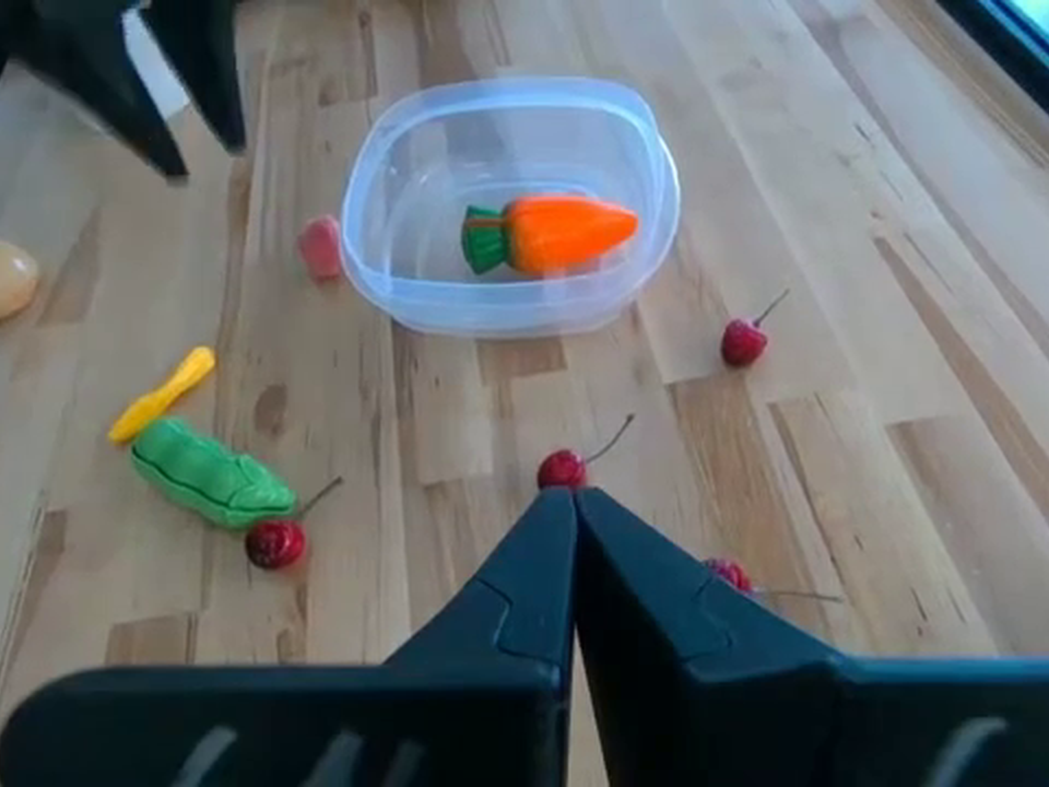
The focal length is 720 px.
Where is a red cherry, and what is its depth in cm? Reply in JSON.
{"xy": [276, 534], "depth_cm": 31.4}
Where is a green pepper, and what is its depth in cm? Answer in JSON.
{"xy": [215, 479], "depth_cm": 31.5}
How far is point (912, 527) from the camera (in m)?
0.299
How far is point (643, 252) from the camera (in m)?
0.351
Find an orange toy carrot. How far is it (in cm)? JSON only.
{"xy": [554, 230], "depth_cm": 37.8}
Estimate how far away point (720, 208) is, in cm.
42.1
